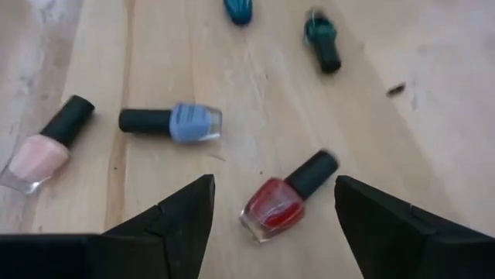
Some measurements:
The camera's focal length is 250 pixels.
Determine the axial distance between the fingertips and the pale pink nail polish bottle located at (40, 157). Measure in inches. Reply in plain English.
Depth-wise, along the approach, the pale pink nail polish bottle located at (40, 157) lies in front of the fingers by 1.3 inches.
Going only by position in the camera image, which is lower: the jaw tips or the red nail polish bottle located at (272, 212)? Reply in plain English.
The red nail polish bottle located at (272, 212) is lower in the camera image.
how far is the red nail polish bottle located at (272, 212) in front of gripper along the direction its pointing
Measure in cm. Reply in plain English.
The approach-axis offset between the TCP and the red nail polish bottle located at (272, 212) is 1.3 centimeters.
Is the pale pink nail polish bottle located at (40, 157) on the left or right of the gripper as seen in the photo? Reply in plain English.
Compared with the jaws, the pale pink nail polish bottle located at (40, 157) is off to the left.
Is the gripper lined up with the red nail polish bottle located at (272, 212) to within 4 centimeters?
yes
